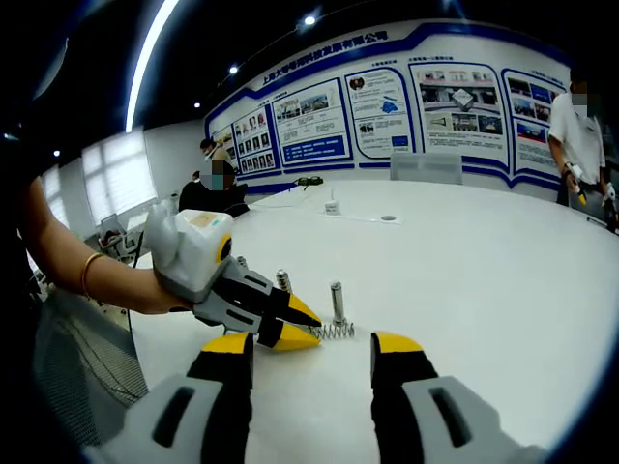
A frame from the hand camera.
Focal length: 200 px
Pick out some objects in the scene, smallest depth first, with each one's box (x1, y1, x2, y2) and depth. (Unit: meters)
1. silver metal cylinder: [331, 281, 346, 325], 0.221 m
2. silver metal cylinder: [276, 269, 292, 294], 0.247 m
3. white chair: [391, 153, 462, 185], 0.923 m

